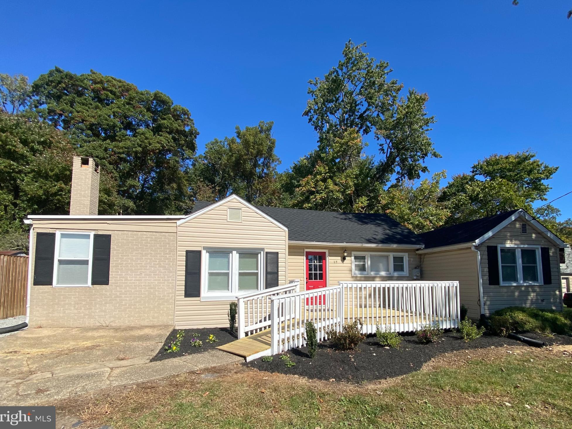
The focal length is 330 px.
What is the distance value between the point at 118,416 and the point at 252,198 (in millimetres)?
28559

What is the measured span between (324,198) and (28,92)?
2531 centimetres

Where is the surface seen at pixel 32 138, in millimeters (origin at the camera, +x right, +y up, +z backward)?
(-13888, 4198, -18226)

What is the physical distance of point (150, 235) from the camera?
9.64 m

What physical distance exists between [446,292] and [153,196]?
2435 centimetres

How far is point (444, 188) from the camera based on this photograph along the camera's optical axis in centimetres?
2743

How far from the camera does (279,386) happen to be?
206 inches

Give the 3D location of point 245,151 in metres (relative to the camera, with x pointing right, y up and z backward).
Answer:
(-3.77, 5.86, -30.75)

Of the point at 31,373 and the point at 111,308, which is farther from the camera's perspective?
the point at 111,308

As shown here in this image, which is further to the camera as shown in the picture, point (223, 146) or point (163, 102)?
point (223, 146)

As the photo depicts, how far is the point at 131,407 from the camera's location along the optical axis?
4382 mm

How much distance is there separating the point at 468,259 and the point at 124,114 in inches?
950

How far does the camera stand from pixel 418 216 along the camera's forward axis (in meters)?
20.3

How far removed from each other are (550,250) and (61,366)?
1485 centimetres

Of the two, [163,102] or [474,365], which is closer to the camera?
[474,365]

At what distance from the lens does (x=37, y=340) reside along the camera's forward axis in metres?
7.74

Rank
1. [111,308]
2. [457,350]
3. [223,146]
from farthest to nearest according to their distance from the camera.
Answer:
[223,146], [111,308], [457,350]

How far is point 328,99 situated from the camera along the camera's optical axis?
96.5ft

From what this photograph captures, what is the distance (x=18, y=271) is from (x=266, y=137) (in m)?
23.8

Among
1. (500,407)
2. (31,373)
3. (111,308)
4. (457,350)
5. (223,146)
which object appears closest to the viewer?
(500,407)

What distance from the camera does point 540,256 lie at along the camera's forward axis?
1169 centimetres

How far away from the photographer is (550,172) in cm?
2854

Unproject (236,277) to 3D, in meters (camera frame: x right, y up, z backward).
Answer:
(-1.50, -1.91, -10.09)
